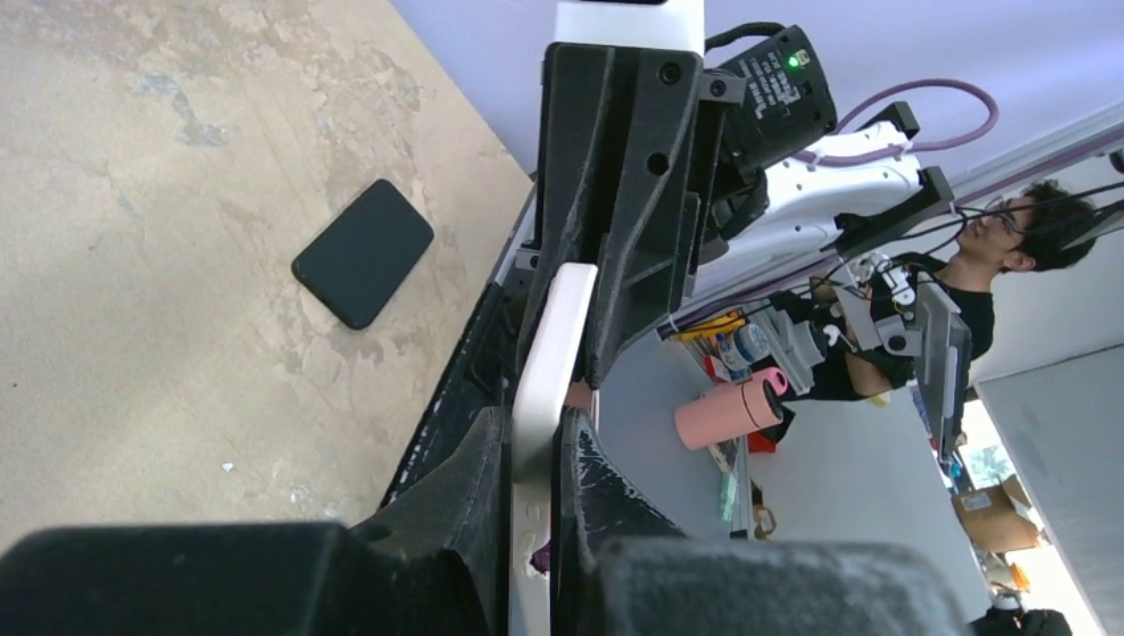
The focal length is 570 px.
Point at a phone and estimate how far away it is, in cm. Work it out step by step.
Position in the image: (357, 261)
Edge pixels: (334, 221), (399, 285)
Span in the image = √((399 - 334)² + (285 - 221)²) = 91 px
Actual span ≈ 7.0 cm
Depth = focal length × actual span / span in the image = 570 × 7.0 / 91 = 43.8 cm
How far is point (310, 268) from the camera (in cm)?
41.0
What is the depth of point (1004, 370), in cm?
280.4
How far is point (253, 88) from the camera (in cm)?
43.7
